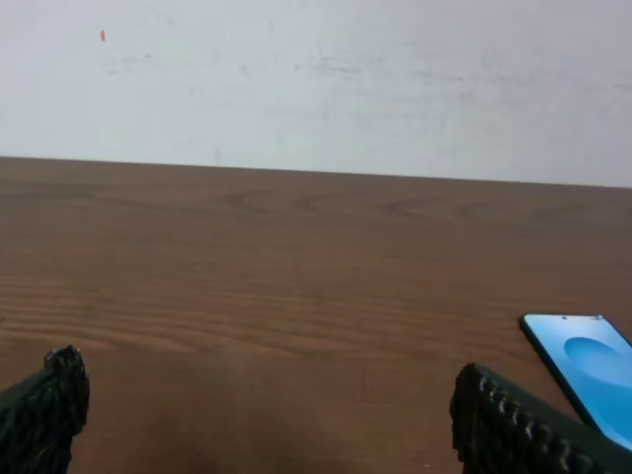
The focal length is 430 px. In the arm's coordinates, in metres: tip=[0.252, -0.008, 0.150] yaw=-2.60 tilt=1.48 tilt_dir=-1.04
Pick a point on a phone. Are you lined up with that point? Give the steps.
Phone: at (628, 403)
Spot straight below the gripper: below the picture
Error right in the picture ≈ 0.253 m
Error up in the picture ≈ 0.123 m
Picture right, in the arm's axes = (cos(yaw), sin(yaw)) = (cos(-2.60), sin(-2.60)) = (-0.857, -0.516)
Picture up, in the arm's axes = (-sin(yaw), cos(yaw)) = (0.516, -0.857)
Move = error right × picture right + error up × picture up = 0.253 × (-0.857, -0.516) + 0.123 × (0.516, -0.857) = (-0.153, -0.236) m
Goal = tip + move = (0.252, -0.008) + (-0.153, -0.236) = (0.099, -0.244) m
Distance to move = √((-0.153)² + (-0.236)²) = 0.281 m
Lined up (within 0.02 m)? 0.281 ≥ 0.02, so no
